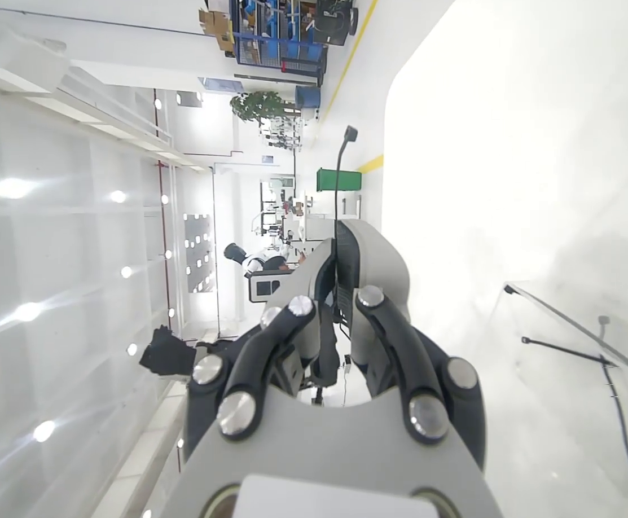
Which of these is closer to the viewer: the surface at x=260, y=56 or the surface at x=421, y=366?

The surface at x=421, y=366.

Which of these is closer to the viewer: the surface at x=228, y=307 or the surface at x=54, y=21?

The surface at x=54, y=21.

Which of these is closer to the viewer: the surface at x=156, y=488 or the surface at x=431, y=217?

The surface at x=431, y=217.

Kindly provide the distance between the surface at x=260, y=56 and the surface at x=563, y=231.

4.67 m.

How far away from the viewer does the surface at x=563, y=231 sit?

0.15 m.

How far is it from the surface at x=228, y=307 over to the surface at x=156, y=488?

3.33 m.

